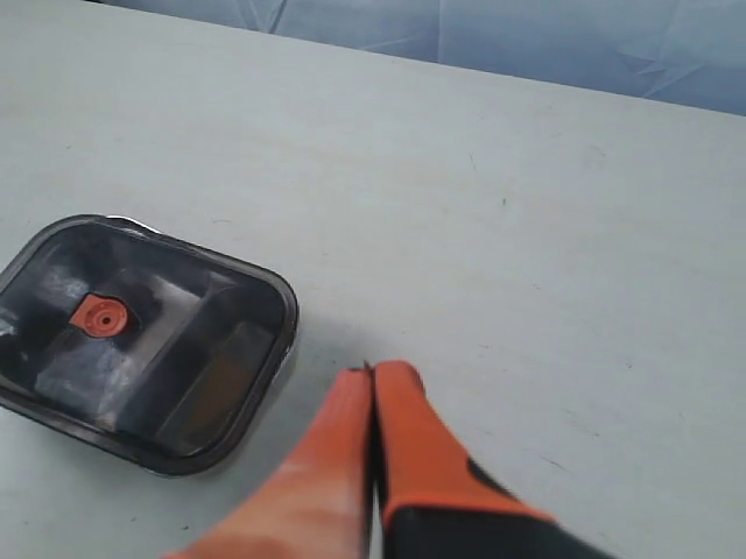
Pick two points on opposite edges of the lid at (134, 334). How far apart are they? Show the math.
True size: about 16.6 cm
Endpoints: (88, 443), (175, 239)
Apparent size = sqrt((175 - 88)^2 + (443 - 239)^2) = 222 px
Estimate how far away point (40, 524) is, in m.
0.415
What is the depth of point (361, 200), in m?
0.568
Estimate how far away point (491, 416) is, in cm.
44.7
